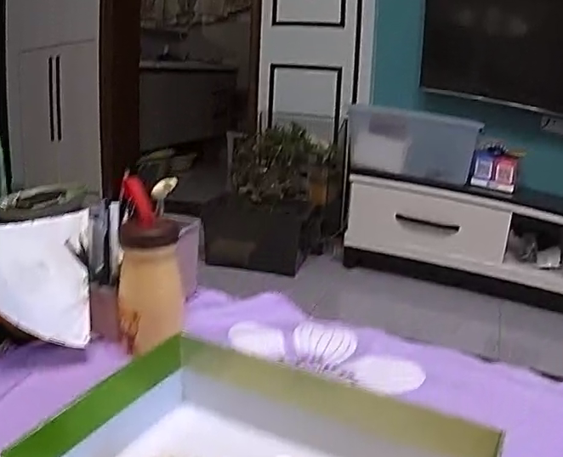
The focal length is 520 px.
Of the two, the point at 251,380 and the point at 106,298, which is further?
the point at 106,298

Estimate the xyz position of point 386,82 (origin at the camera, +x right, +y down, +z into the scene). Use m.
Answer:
(0.433, -0.620, 2.103)

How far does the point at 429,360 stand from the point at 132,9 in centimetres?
268.9

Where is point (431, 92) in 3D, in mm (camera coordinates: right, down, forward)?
(607, -578, 2044)

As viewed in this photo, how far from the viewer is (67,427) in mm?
319

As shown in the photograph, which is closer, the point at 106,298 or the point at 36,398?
the point at 36,398

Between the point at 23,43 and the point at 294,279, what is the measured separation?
7.274ft

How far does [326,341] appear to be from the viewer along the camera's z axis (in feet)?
1.904

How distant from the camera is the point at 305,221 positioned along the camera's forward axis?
1.940 m

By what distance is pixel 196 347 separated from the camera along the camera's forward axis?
0.423 meters

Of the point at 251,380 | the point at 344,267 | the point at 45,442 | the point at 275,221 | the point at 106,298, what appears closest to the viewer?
the point at 45,442

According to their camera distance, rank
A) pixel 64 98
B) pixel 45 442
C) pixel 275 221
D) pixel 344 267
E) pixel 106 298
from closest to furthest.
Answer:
pixel 45 442 → pixel 106 298 → pixel 275 221 → pixel 344 267 → pixel 64 98

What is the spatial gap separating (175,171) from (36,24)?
1.433 meters

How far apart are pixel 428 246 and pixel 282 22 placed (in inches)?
44.78

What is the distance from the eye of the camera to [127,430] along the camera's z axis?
0.380 m

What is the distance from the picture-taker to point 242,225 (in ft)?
6.386

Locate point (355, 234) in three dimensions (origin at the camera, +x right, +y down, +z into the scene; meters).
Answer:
(0.277, 0.017, 1.976)

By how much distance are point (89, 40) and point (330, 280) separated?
183.4 cm

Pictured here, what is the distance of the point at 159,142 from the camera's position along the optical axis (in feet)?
11.160

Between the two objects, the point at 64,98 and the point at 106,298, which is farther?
the point at 64,98

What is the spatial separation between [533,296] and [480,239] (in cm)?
30.3

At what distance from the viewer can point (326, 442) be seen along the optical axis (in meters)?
0.384

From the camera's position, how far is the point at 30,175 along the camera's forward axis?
297.0 cm
